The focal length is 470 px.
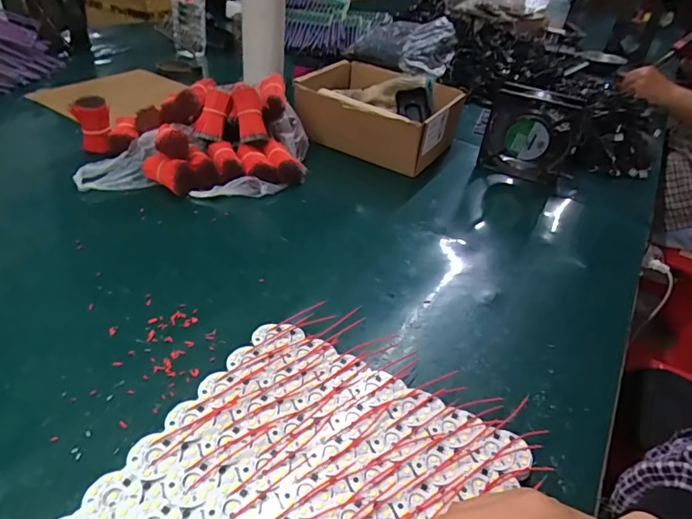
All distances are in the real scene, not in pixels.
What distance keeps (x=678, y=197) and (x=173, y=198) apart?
41.19 inches

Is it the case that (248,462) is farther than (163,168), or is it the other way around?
(163,168)

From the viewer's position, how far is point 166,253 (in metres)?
0.478

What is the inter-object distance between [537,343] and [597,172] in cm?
41.7

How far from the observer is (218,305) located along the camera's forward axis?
0.429 metres

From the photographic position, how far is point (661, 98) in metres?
0.975

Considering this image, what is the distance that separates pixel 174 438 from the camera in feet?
1.002

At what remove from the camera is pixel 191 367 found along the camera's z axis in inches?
14.61

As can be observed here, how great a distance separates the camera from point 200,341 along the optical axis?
0.394 metres

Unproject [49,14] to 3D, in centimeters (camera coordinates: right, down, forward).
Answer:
(-55.2, -45.7, 87.8)

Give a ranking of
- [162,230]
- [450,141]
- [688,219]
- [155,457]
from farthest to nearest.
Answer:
[688,219] → [450,141] → [162,230] → [155,457]

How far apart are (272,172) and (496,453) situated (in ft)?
1.364

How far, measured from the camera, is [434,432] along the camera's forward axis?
32.9 centimetres

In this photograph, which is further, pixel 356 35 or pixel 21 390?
pixel 356 35

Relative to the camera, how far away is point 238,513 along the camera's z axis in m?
0.273

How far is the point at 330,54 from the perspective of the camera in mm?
1074

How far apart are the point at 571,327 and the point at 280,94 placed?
456 mm

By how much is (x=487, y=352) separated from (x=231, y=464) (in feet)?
0.775

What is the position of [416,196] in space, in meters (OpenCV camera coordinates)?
(0.096, -0.086, 0.639)

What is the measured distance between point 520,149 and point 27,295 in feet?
2.025

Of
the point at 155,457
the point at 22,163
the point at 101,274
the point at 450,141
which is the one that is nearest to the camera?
the point at 155,457

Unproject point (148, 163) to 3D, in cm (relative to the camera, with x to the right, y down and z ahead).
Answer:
(-24.5, -11.9, 58.4)

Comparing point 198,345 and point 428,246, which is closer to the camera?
point 198,345
